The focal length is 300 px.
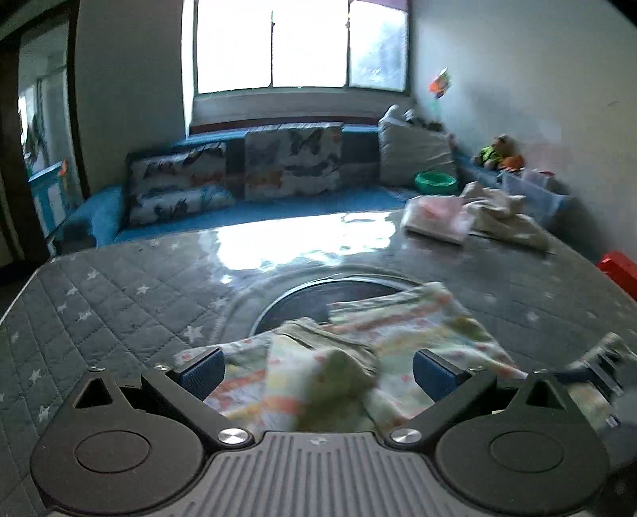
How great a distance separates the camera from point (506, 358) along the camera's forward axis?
25.9 cm

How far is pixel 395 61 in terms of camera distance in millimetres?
2472

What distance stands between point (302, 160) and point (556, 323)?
1.627 metres

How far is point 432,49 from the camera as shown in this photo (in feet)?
6.892

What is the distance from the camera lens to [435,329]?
0.314 m

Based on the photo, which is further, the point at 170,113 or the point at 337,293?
the point at 170,113

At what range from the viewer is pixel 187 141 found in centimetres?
162.1

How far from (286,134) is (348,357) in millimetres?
1668

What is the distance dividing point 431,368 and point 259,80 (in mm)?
2755

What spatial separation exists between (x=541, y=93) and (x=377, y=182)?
1337 mm

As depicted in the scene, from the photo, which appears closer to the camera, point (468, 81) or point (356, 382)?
point (356, 382)

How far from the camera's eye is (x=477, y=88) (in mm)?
1785

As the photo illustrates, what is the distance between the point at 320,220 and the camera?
22.12 inches

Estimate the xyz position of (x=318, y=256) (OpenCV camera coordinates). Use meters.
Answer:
(-0.001, -0.003, 0.447)

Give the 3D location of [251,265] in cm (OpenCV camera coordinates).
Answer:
(-9.6, 1.0, 42.1)

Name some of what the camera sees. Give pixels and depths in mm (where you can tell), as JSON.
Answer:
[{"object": "cushioned bench", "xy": [278, 207], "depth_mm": 1537}, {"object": "round dark inset", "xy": [330, 294], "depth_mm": 369}, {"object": "red box", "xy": [622, 270]}]

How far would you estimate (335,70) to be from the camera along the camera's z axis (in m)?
2.383

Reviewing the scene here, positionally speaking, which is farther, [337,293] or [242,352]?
[337,293]
